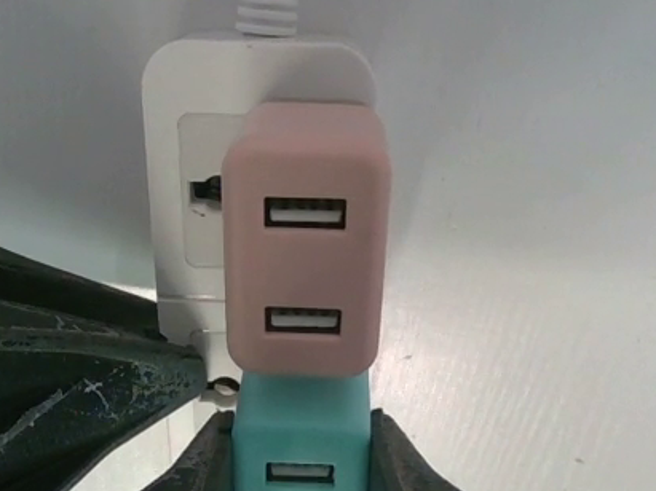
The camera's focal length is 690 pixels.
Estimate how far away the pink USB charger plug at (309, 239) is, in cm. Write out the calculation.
Actual size ≈ 2.4 cm
Opposite edges: (225, 239), (385, 239)
Size in the image = 385 − 225 = 160 px
Depth = focal length × actual size ÷ size in the image = 690 × 2.4 ÷ 160 = 10.3 cm
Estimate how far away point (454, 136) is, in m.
0.170
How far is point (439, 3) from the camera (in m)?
0.157
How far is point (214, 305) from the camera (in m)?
0.158
